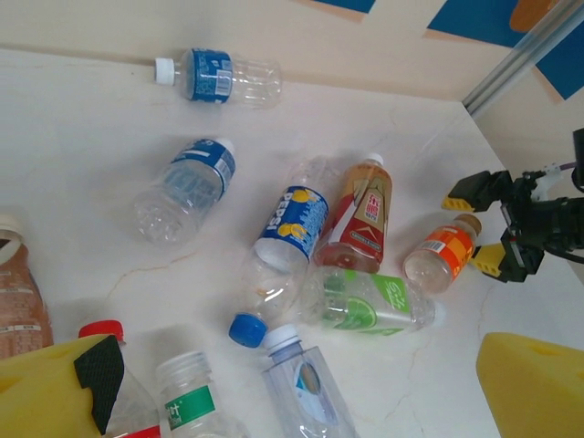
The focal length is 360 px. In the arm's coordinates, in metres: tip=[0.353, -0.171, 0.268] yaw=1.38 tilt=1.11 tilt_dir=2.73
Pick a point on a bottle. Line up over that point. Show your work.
Bottle: pixel (171, 210)
Going straight down, the gripper lands at: (182, 426)
Gap right in the picture ≈ -0.039 m
Gap up in the picture ≈ 0.155 m
Picture right, in the arm's axes = (cos(yaw), sin(yaw)) = (cos(1.38), sin(1.38)) = (0.190, 0.982)
Picture up, in the arm's axes = (-sin(yaw), cos(yaw)) = (-0.982, 0.190)
Move = gap right × picture right + gap up × picture up = -0.039 × (0.190, 0.982) + 0.155 × (-0.982, 0.190) = (-0.160, -0.009) m
New position = tip + move = (0.353, -0.171) + (-0.160, -0.009) = (0.193, -0.180) m
Distance to move = √((-0.160)² + (-0.009)²) = 0.160 m
Lined up already (within 0.02 m)? 0.160 ≥ 0.02, so no
